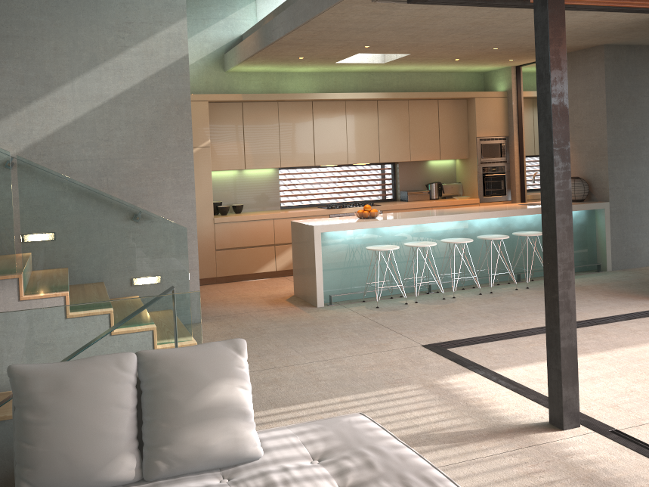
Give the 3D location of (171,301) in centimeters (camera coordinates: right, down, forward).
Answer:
(-78, 29, 341)

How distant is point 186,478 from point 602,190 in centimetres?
763

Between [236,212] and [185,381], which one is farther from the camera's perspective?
[236,212]

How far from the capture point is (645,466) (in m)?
3.56

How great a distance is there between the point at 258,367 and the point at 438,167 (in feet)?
20.8

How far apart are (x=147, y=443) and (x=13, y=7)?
16.3ft

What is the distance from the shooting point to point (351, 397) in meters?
4.68

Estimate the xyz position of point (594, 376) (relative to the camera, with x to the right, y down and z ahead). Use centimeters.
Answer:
(194, 94, 499)

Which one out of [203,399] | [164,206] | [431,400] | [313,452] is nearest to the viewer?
[203,399]

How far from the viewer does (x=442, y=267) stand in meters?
7.92

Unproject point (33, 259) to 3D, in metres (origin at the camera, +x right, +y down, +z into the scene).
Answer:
(-2.24, 0.12, 5.11)

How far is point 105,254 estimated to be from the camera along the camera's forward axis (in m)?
5.30

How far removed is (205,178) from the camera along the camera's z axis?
889 cm

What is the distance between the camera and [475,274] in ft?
25.5

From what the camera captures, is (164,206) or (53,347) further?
(164,206)

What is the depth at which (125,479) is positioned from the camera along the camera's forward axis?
2.68m

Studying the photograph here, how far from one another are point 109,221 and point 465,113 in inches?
268

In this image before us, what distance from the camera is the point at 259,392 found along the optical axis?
15.9ft

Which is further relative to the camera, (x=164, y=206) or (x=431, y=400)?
(x=164, y=206)

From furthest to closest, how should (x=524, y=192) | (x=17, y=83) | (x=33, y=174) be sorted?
1. (x=524, y=192)
2. (x=17, y=83)
3. (x=33, y=174)

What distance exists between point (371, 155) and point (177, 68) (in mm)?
4054

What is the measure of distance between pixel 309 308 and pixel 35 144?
10.8 feet

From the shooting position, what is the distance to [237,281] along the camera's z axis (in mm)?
9245
